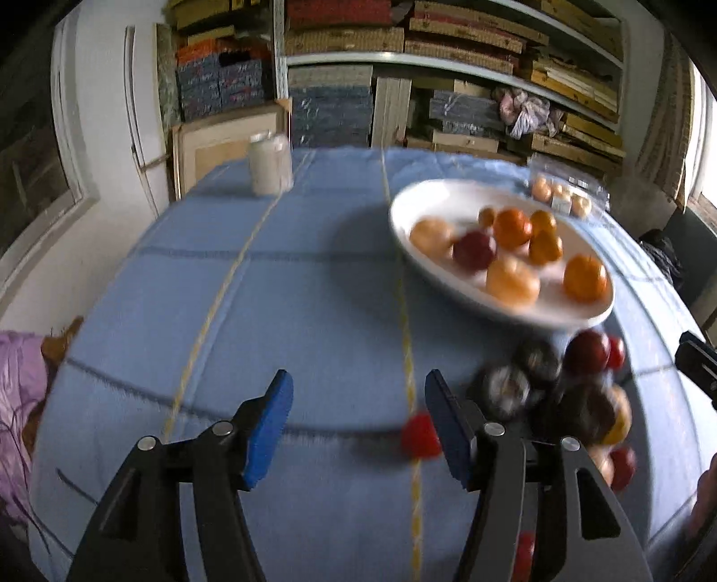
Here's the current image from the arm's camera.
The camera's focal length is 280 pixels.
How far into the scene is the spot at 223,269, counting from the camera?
About 10.0 in.
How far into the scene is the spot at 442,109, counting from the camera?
About 40.7 in.
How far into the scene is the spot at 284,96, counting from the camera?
About 39.7 in.
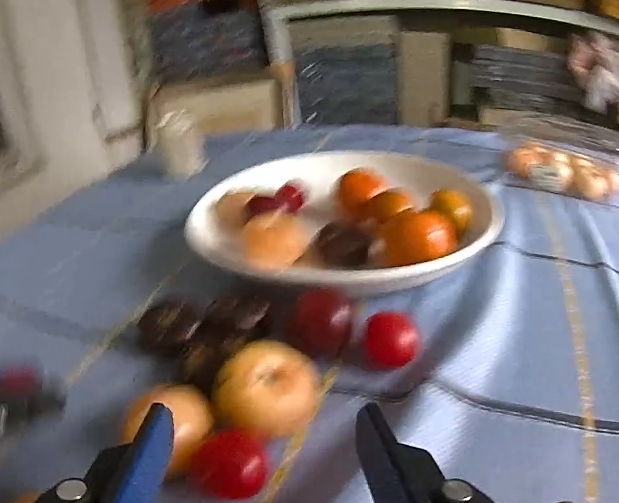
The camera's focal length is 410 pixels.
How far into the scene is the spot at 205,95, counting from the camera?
About 59.2 in.
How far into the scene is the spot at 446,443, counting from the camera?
About 6.5 in.
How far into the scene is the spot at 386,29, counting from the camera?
About 50.2 in.
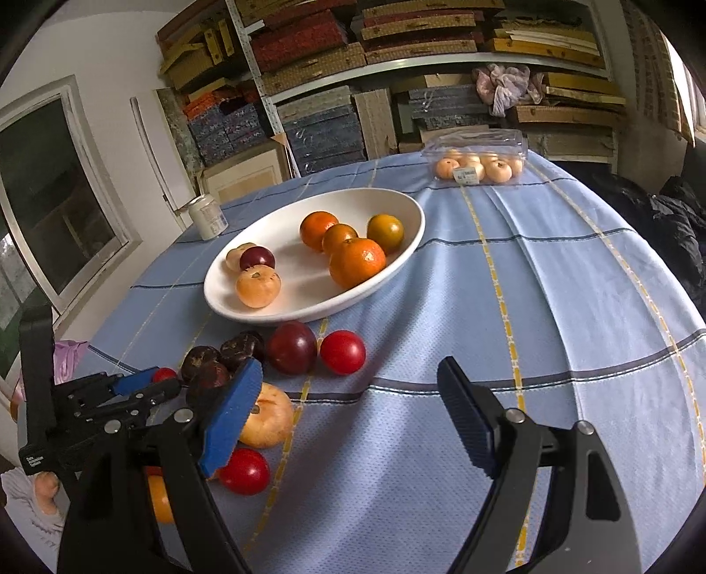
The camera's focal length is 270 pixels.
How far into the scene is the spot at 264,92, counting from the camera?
About 43.5 in.
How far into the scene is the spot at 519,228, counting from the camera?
About 10.3 in.
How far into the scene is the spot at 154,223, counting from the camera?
About 48.8 in.
